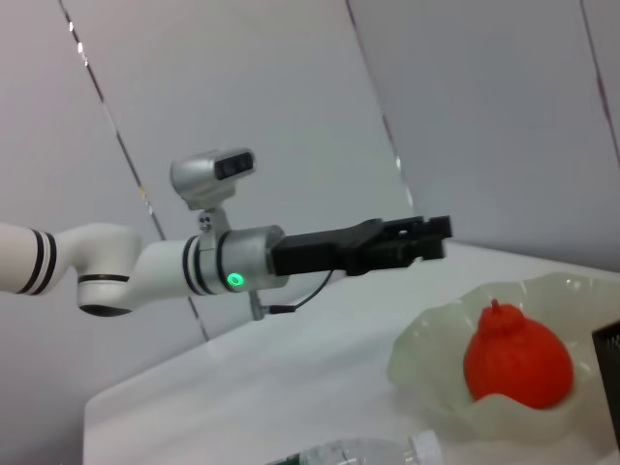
Q: How far into the scene is the orange located at x=513, y=359, counting from the camera (millimetres)? Format: JSON
A: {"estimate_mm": 457}
Q: what is distance of the spot at pixel x=196, y=309 to the camera
Measure in millimetres. Format: JSON
A: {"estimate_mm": 882}
Q: The spot at pixel x=87, y=189 — depth (millimetres)? Format: JSON
A: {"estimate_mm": 810}
Q: Let me know the depth of the spot at pixel x=146, y=237. Measure in millimetres. Format: JSON
A: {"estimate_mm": 846}
Q: Quick sanity check: the spot at pixel x=429, y=321 more than 1000 mm out from the camera? Format: JSON
A: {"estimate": false}
